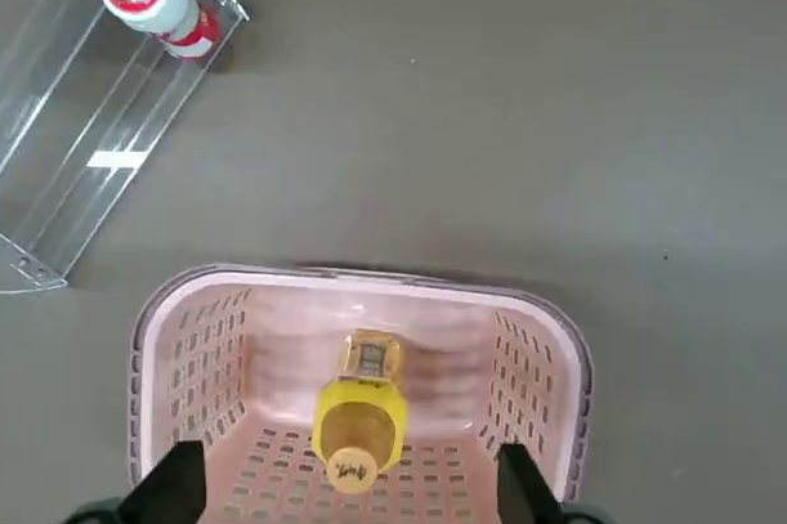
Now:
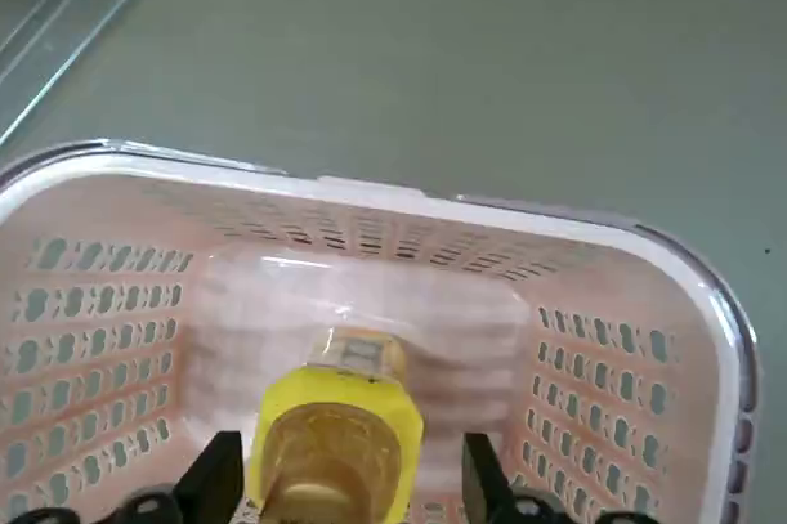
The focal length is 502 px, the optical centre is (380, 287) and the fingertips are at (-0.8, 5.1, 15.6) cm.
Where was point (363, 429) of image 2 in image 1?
[375, 415]
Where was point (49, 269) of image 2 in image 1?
[183, 328]
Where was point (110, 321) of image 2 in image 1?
[209, 346]
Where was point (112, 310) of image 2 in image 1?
[210, 339]
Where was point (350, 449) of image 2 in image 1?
[366, 428]
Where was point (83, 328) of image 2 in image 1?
[198, 355]
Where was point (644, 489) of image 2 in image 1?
[542, 435]
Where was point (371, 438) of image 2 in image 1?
[377, 421]
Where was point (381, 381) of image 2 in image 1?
[383, 386]
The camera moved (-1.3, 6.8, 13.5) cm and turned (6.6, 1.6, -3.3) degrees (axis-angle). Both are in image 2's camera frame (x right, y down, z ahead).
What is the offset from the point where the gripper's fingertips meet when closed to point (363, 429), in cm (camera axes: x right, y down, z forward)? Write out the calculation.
Same point in image 1: (375, 415)
Lens distortion: small
With the camera's turn undone = (375, 415) rotated by (-6.6, -1.6, 3.3) degrees = (351, 478)
Parallax in y = 478 − 429 = 49 px
Pixels from centre = 478 − 287 = 191 px
Depth = (focal length × move down − pixels from centre × move ahead) ÷ parallax = (502 × 6.8 − 191 × 13.5) ÷ 49 = (3413.6 − 2578.5) ÷ 49 = 835.1 ÷ 49 = 17.0 cm
Right of the camera = (x − centre x) × depth ÷ focal length = (363 − 380) × 17.0 ÷ 502 = -0.6 cm
Down from the camera = (y − centre y) × depth ÷ focal length = (429 − 287) × 17.0 ÷ 502 = 4.8 cm
Offset = (right, down, depth) − fingertips = (-0.6, 4.8, 17.0) − (-0.8, 5.1, 15.6) = (0.2, -0.3, 1.4) cm
Is that point where the fingertips would close? maybe
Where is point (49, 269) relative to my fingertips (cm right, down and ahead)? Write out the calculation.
Same point in image 1: (183, 328)
Lens distortion: small
With the camera's turn undone = (183, 328) rotated by (-6.6, -1.6, 3.3) degrees = (160, 376)
Parallax in x = 160 − 49 = 111 px
Pixels from centre = 160 − 380 = -220 px
Depth = (focal length × move right − pixels from centre × move ahead) ÷ parallax = (502 × (-1.3) − (-220) × 13.5) ÷ 111 = (-652.6 − (-2970)) ÷ 111 = 2317.4 ÷ 111 = 20.9 cm
Right of the camera ≈ -14.0 cm
Down from the camera ≈ -0.8 cm
Offset = (right, down, depth) − fingertips = (-14.0, -0.8, 20.9) − (-0.8, 5.1, 15.6) = (-13.2, -5.9, 5.3) cm
Is that point where the fingertips would close? no
